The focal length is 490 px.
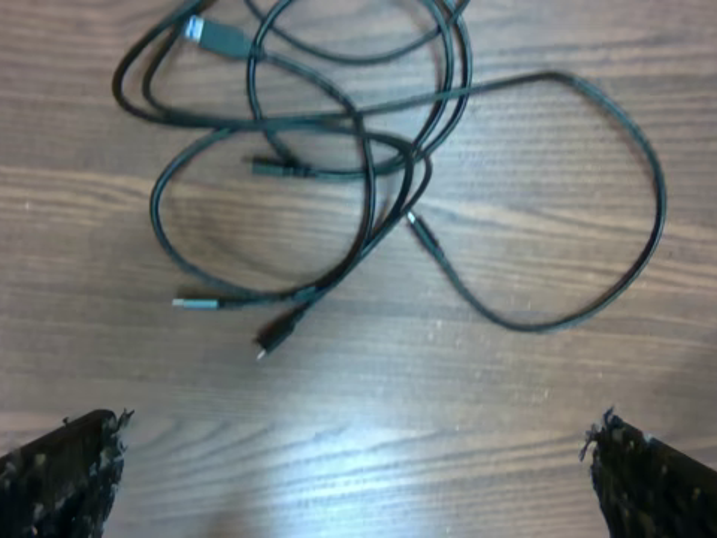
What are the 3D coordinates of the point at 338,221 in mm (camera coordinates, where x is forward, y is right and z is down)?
(317, -13, -31)

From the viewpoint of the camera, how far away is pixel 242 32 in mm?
280

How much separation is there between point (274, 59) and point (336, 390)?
219 millimetres

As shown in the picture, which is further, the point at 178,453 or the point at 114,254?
the point at 178,453

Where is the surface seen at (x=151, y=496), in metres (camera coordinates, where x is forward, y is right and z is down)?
(0.341, -0.146, 0.160)

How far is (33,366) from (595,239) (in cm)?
38.7

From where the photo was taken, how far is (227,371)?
0.329 metres

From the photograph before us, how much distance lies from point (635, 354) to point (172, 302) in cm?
32.9

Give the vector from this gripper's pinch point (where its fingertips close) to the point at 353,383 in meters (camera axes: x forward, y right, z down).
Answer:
(0.242, -0.004, 0.045)

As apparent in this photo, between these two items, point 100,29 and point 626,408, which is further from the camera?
point 626,408

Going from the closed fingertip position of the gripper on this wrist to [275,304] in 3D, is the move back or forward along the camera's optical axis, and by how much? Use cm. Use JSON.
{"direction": "forward", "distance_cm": 22.8}

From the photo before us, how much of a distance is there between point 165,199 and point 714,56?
1.221 feet

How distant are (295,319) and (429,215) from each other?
0.112m

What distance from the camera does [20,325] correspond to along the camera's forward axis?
313mm

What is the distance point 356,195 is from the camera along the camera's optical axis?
315 mm

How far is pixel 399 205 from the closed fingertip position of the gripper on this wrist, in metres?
0.235

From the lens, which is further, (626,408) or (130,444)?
(626,408)

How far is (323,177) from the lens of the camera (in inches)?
12.12

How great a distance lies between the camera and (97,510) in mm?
88

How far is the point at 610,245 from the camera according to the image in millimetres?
335

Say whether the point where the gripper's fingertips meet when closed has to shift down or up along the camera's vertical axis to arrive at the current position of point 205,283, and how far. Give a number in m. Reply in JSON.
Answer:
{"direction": "up", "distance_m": 0.025}

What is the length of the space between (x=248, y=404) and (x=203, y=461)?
0.173ft

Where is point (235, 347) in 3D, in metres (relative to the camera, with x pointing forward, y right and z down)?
(0.326, -0.082, 0.053)

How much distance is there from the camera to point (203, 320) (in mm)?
322

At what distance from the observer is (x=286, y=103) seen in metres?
0.302

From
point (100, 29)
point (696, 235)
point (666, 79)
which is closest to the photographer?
point (100, 29)

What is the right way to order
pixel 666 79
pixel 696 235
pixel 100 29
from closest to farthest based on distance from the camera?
pixel 100 29
pixel 666 79
pixel 696 235
